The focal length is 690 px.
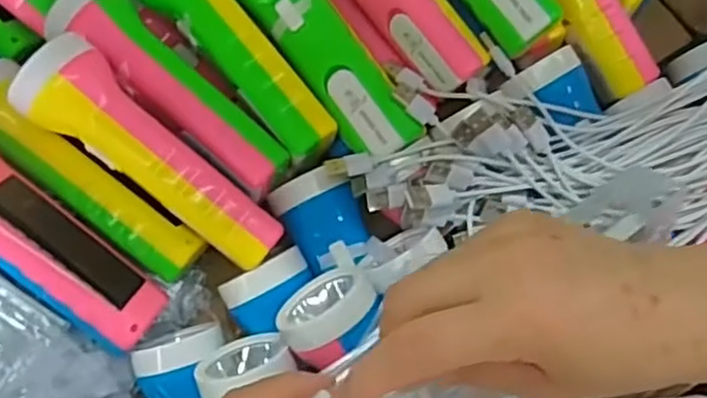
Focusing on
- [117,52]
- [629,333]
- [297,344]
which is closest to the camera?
[629,333]

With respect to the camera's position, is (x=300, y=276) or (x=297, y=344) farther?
(x=300, y=276)

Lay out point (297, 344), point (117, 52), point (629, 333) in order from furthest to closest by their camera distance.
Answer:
point (117, 52) > point (297, 344) > point (629, 333)

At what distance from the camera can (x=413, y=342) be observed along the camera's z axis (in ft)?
0.819

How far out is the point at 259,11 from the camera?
0.426 m

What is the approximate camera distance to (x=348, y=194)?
1.396 feet

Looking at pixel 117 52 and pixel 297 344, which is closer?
pixel 297 344

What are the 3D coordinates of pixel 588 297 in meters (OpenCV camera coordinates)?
(0.086, 0.036, 0.250)

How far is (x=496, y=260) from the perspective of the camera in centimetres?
26.3

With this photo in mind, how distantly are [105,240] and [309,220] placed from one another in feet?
0.392

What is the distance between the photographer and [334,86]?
41.4 cm

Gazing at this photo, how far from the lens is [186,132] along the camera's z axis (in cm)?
41.2

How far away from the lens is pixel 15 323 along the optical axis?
0.386m

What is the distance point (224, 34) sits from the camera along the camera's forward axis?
413 mm

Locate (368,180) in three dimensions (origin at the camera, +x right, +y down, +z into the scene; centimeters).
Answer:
(0.9, -1.1, 40.9)

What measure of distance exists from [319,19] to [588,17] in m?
0.170

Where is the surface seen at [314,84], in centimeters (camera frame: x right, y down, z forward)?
(-2.3, -6.9, 42.0)

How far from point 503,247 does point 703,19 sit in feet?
1.044

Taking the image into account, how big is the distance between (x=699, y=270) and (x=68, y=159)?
0.337m

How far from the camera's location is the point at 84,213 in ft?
1.333

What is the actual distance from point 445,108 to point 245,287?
0.551ft

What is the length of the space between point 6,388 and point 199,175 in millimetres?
157
